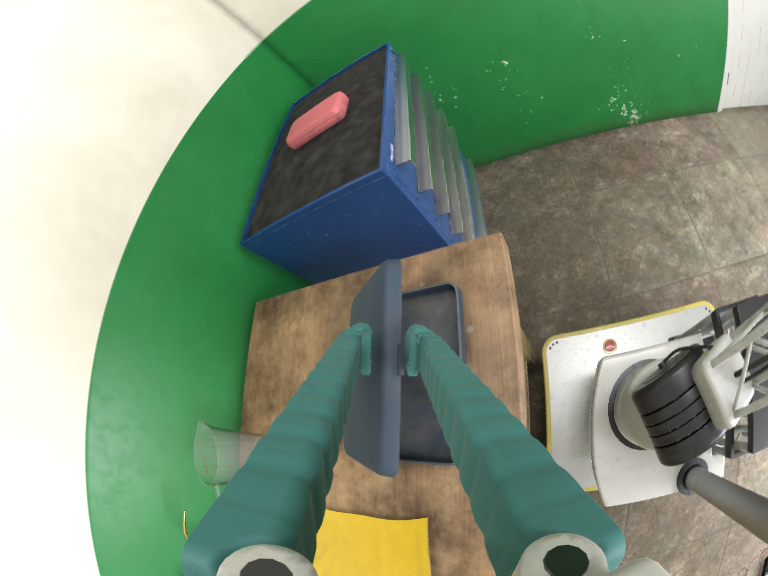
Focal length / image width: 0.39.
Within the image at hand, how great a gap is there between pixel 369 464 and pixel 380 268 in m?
0.225

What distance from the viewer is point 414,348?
0.264m

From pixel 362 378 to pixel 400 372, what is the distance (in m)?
0.082

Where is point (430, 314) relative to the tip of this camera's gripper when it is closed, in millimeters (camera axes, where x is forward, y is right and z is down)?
(137, 64, -22)

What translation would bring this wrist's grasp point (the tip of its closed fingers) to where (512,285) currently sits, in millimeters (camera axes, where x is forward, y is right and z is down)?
(102, 180, -65)

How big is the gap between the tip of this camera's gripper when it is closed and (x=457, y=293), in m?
0.150

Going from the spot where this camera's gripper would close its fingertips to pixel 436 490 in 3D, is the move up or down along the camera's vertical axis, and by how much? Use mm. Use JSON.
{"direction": "down", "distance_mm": 212}

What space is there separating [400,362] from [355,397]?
0.115 metres

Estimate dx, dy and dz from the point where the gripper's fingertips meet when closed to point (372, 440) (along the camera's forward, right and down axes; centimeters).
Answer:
(-1.6, -1.7, 9.8)

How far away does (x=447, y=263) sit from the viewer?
0.453 metres

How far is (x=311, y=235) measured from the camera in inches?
26.79

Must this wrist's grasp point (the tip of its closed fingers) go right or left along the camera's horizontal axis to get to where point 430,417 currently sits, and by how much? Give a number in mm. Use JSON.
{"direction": "right", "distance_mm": 59}

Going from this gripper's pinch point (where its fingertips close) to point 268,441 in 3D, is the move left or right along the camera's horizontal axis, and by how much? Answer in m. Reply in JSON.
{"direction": "left", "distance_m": 0.043}

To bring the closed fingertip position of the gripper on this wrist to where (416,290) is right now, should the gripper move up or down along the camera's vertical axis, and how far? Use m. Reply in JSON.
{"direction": "up", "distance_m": 0.058}

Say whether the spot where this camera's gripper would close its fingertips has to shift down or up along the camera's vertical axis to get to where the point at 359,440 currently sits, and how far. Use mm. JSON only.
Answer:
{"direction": "down", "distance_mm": 121}

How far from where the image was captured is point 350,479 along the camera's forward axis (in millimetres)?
406

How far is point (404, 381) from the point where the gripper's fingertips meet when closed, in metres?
0.145

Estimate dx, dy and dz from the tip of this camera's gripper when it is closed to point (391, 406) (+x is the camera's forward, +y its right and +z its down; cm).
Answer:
(-1.9, 0.2, 5.6)

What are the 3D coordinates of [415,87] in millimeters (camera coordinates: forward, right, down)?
(783, 99, -633)

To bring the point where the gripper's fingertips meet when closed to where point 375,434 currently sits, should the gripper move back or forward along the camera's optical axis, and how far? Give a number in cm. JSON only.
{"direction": "back", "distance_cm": 2.1}
